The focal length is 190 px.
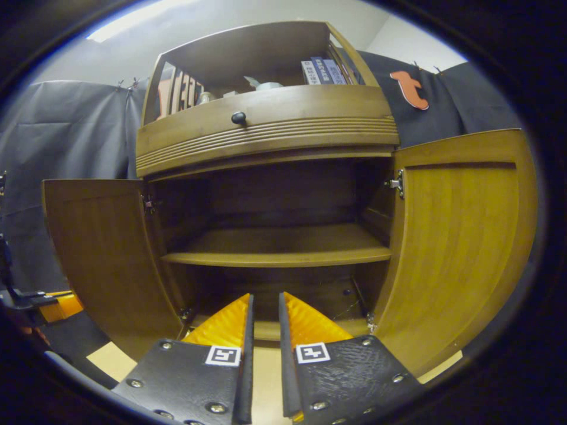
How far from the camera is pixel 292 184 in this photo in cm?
63.5

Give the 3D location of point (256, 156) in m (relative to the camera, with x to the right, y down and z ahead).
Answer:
(-0.045, -0.109, 0.310)

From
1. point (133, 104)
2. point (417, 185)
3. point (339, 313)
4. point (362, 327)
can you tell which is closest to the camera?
point (417, 185)

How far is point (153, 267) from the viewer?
371 millimetres

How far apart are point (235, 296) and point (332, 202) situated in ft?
1.735

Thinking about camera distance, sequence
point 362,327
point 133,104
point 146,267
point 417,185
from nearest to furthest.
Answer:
point 417,185 → point 146,267 → point 362,327 → point 133,104

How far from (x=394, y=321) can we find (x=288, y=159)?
0.417 m

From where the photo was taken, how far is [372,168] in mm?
426

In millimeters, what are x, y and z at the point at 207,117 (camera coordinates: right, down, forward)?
(-138, -208, 300)

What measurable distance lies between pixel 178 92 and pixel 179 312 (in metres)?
0.908

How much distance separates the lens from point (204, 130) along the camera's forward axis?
0.303 metres

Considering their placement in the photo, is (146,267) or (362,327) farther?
(362,327)

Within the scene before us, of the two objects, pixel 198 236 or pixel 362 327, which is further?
pixel 198 236

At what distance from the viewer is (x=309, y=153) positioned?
0.300m

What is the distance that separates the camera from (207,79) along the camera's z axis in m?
0.626

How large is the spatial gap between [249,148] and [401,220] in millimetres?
299

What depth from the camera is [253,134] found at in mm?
294

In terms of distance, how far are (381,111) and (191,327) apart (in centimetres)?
79.5

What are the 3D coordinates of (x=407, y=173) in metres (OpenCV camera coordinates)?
(0.202, -0.072, 0.256)

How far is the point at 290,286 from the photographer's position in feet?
2.317

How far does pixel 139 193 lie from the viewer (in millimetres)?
340

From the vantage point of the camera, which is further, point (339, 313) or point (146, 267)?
point (339, 313)

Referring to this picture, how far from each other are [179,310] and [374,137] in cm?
67.8
